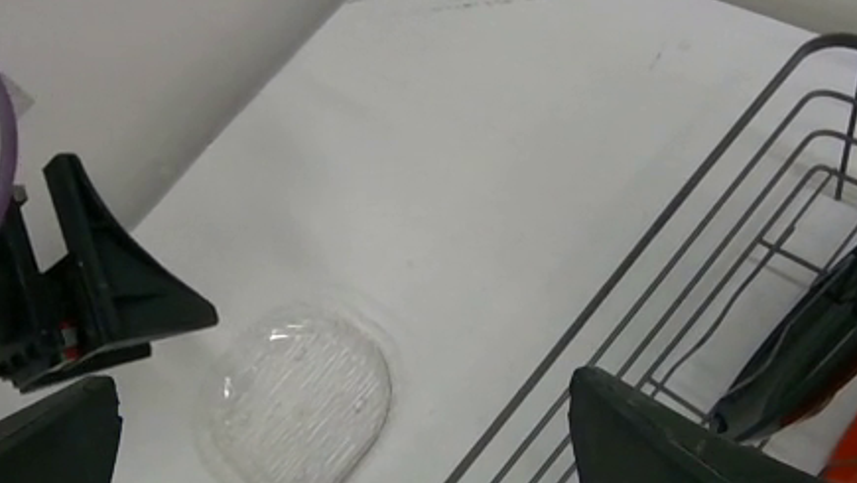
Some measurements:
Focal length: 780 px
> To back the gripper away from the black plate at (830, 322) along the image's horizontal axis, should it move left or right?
Left
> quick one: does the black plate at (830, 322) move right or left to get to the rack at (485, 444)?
Left
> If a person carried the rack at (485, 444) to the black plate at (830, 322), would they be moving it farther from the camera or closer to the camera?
Closer
